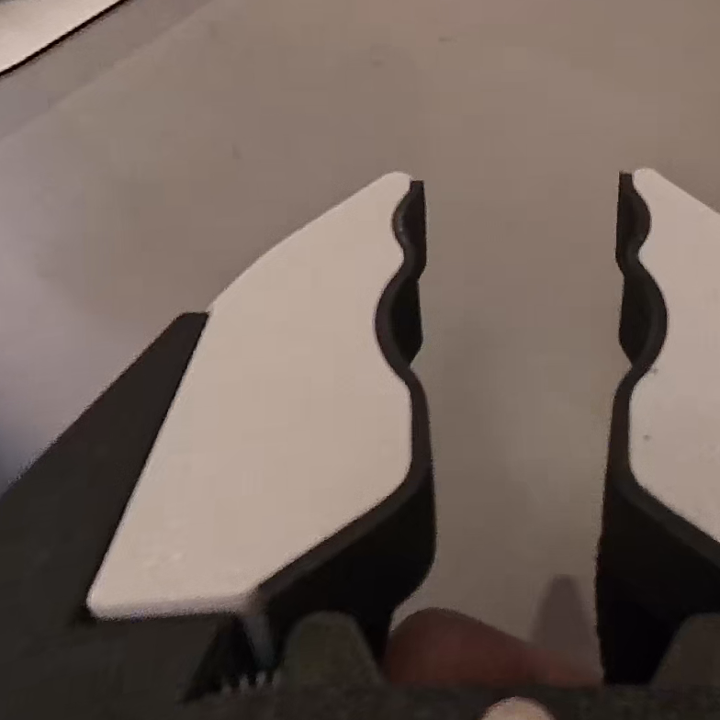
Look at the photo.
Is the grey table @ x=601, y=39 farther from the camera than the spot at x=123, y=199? No
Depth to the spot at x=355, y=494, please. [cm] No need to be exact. 8 cm
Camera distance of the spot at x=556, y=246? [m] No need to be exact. 0.24 m
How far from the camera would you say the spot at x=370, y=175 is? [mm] 294 mm
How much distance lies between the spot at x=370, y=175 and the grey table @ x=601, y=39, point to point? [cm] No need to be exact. 12 cm
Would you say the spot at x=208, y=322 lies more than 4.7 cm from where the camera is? Yes
